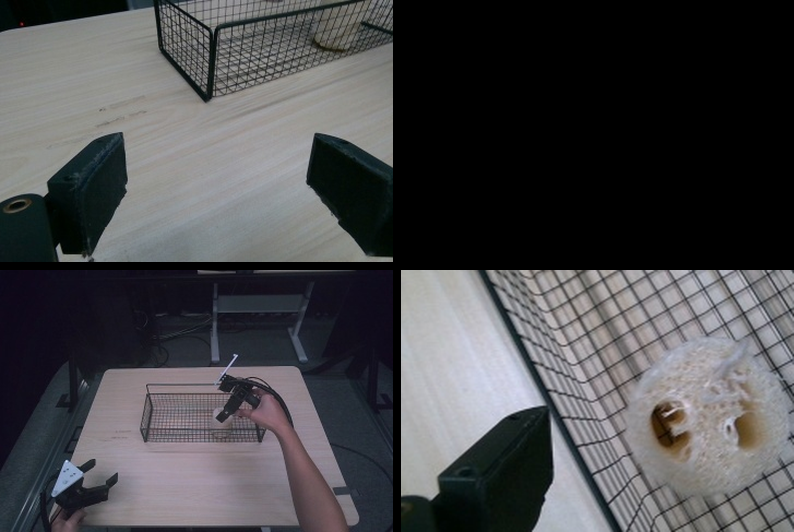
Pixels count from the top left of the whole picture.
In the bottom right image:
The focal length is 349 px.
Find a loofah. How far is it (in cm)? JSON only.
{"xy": [707, 417], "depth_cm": 13.3}
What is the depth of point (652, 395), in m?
0.13
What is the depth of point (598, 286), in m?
0.22
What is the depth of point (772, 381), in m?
0.13
